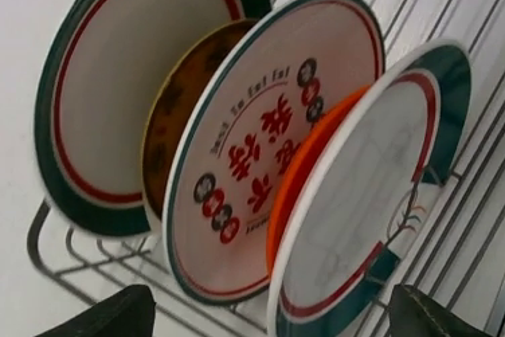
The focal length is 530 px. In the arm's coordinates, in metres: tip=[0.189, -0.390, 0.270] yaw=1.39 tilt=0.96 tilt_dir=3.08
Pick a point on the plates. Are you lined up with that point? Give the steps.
Plates: pixel (259, 167)
Spot straight below the gripper: (325, 285)
Gap right in the picture ~ -0.036 m
Gap up in the picture ~ 0.070 m
Picture right, in the arm's axes = (cos(yaw), sin(yaw)) = (cos(1.39), sin(1.39)) = (0.180, 0.984)
Picture up, in the arm's axes = (-sin(yaw), cos(yaw)) = (-0.984, 0.180)
Move = gap right * picture right + gap up * picture up = -0.036 * (0.180, 0.984) + 0.070 * (-0.984, 0.180) = (-0.075, -0.023) m
New position = tip + move = (0.189, -0.390) + (-0.075, -0.023) = (0.114, -0.413) m
Distance to move = sqrt((-0.075)**2 + (-0.023)**2) = 0.078 m
Lined up (within 0.02 m)? 0.078 >= 0.02, so no
